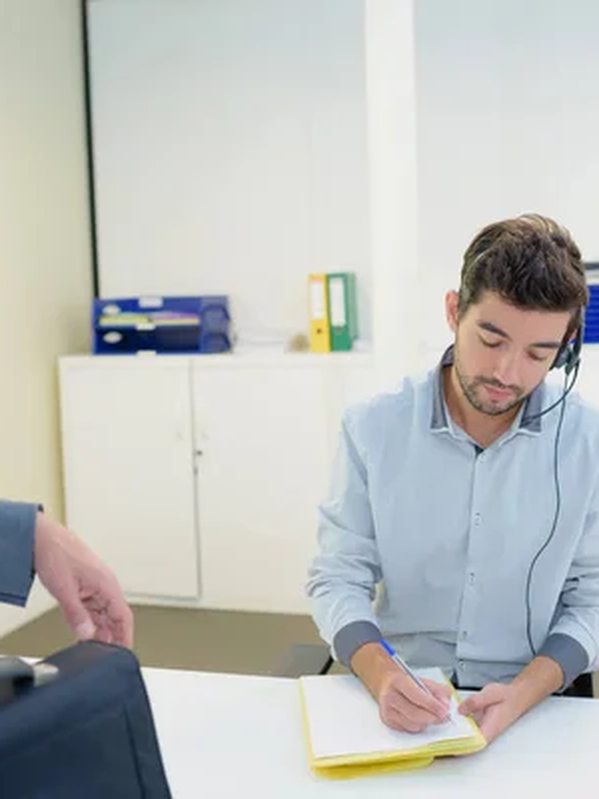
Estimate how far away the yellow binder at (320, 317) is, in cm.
471.5
